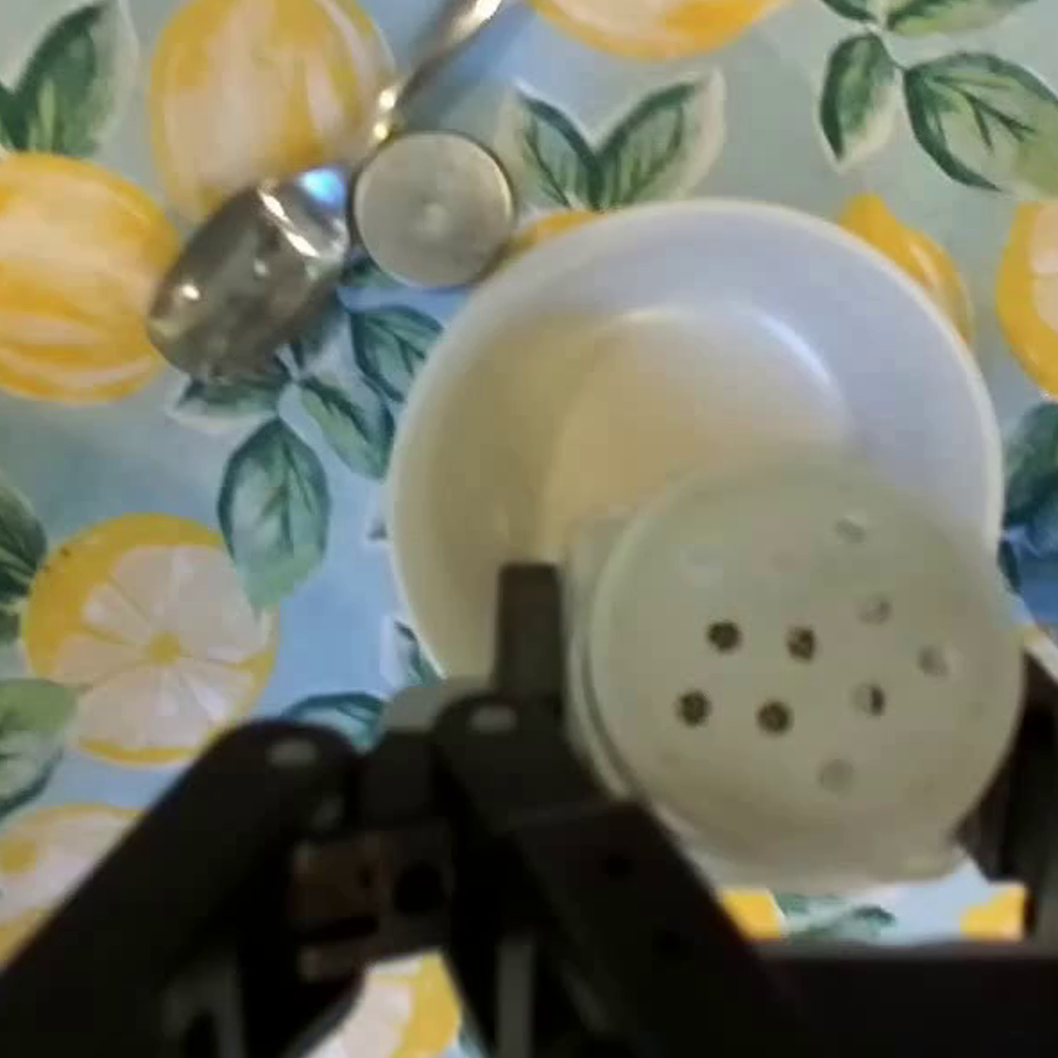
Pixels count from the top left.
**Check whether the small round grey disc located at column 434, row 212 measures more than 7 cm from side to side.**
No

